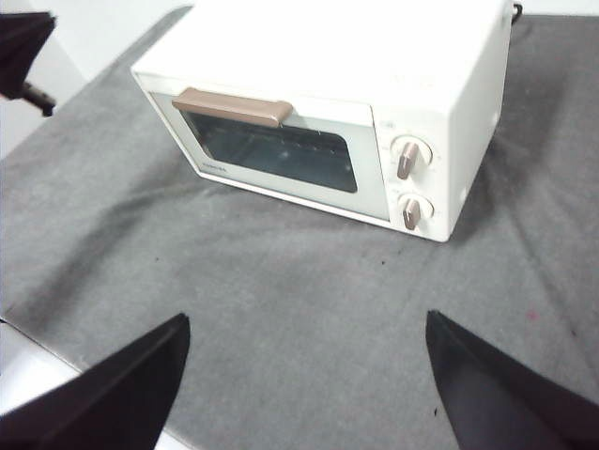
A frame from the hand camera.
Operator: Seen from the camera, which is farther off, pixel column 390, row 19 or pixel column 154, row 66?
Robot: pixel column 154, row 66
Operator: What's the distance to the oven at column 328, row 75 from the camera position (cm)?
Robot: 37.7 cm
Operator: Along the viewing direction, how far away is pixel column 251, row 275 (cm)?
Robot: 51.9 cm
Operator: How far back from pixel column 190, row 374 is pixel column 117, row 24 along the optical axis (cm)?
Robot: 73.7 cm
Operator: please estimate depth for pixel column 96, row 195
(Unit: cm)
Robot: 69.3 cm
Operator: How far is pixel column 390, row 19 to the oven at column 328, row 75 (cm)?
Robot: 9.2 cm
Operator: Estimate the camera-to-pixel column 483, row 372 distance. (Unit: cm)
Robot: 8.7 cm
